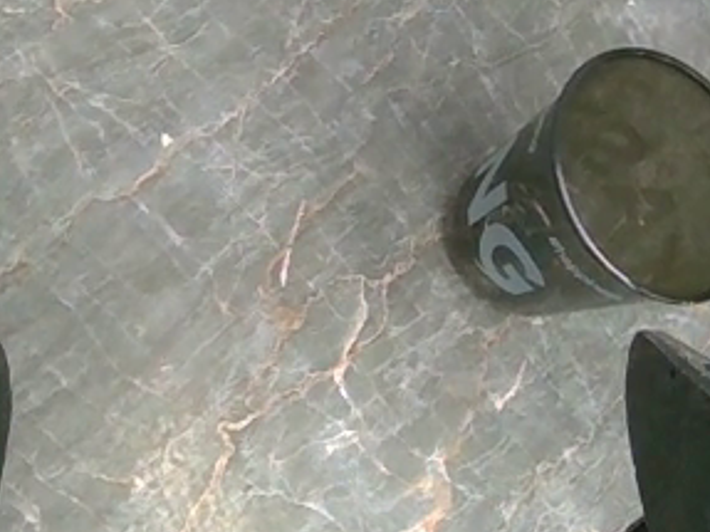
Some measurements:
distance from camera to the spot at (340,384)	39.1 cm.
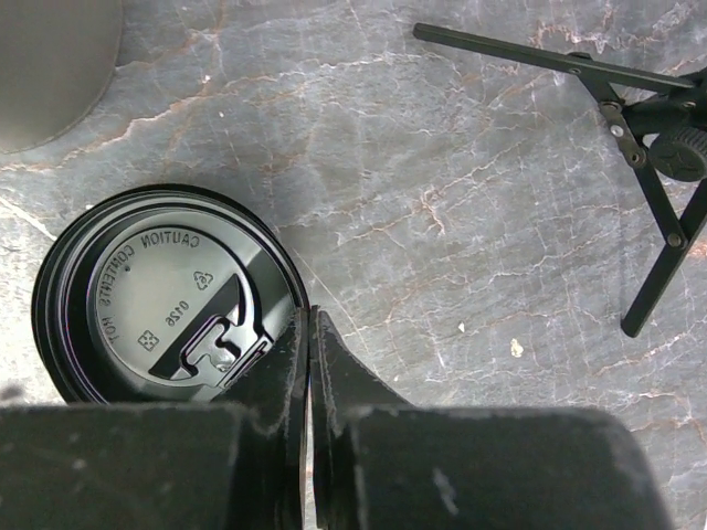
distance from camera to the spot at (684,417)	29.1 cm.
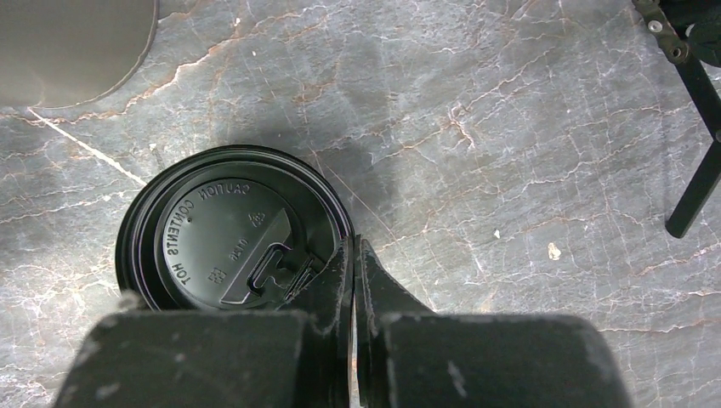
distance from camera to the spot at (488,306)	20.1 cm.
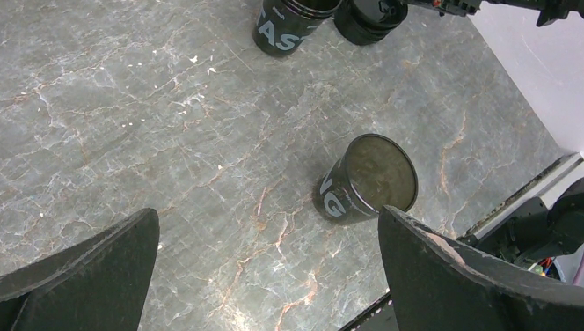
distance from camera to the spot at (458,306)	8.7 cm.
